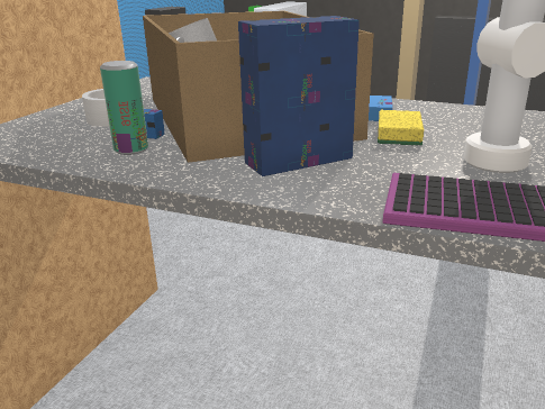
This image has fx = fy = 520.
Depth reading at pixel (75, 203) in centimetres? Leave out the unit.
127.5

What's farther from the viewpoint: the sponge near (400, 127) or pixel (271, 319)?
pixel (271, 319)

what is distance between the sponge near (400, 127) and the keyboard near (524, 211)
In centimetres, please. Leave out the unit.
30.0

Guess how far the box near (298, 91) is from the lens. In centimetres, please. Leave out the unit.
69.4

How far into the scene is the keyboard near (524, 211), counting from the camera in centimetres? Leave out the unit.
56.7

